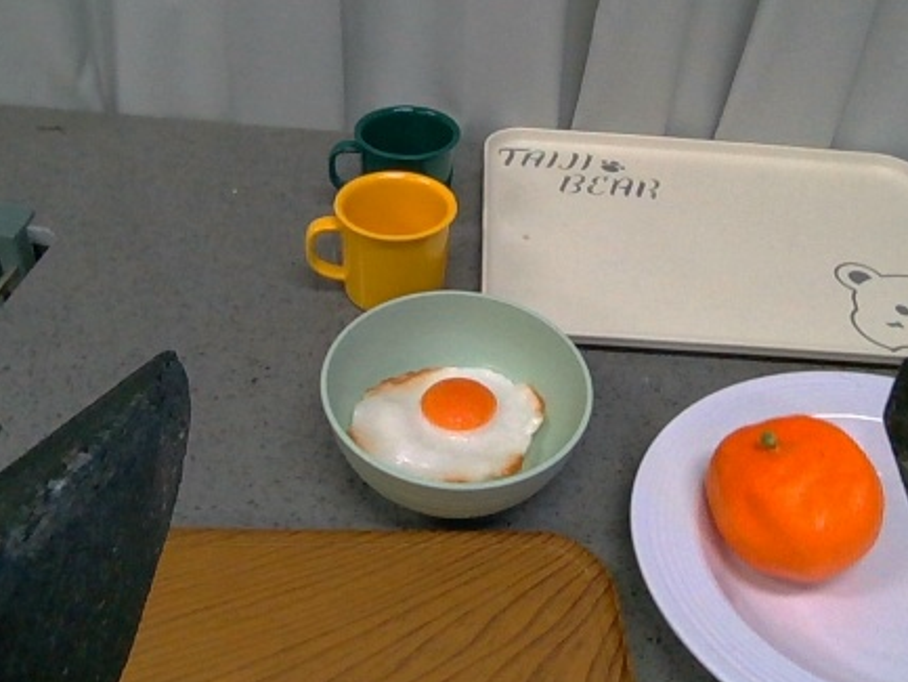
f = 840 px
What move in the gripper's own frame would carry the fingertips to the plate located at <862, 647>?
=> The TCP reaches the plate located at <862, 647> after a tool-frame translation of 17.0 centimeters right, 27.4 centimeters down and 14.5 centimeters forward.
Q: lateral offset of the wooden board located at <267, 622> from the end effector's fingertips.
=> It comes to 8.7 centimeters left.
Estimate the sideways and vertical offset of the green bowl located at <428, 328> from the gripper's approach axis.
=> You'd move 2.4 centimeters left and 21.3 centimeters down.
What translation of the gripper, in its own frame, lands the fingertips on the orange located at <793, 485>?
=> Go 13.9 centimeters right, 21.3 centimeters down and 18.2 centimeters forward.
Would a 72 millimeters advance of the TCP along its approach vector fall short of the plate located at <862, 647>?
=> yes
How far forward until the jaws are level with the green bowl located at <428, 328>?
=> 29.8 centimeters more.
